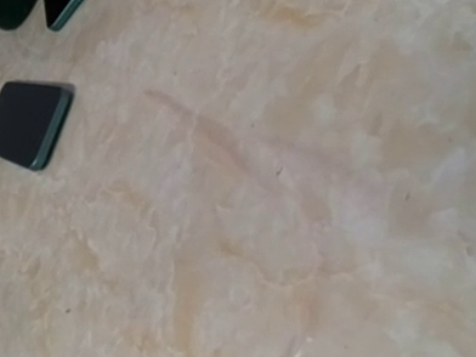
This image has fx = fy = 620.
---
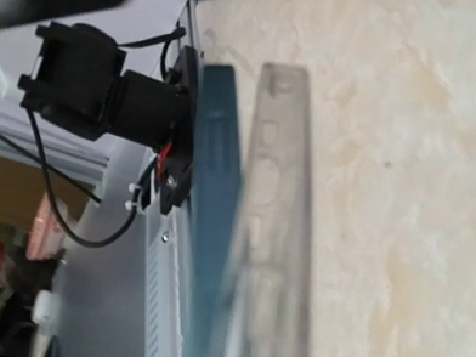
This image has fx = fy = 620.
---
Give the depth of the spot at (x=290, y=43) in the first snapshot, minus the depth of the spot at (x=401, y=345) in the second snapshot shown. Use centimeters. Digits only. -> 10
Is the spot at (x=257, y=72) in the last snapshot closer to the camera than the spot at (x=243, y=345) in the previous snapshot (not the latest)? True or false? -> false
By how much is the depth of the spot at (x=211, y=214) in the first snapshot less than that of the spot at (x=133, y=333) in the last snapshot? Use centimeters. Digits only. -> 18
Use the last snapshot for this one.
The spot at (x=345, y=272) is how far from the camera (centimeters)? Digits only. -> 28
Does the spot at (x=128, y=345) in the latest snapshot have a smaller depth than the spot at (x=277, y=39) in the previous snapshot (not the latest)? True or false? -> false
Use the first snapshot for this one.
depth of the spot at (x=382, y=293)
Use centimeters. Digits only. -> 25
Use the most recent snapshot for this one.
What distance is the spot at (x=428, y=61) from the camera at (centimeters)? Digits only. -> 26
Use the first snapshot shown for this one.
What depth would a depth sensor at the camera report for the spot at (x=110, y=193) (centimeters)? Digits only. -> 40
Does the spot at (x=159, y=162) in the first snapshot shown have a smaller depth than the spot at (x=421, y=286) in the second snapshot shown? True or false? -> false
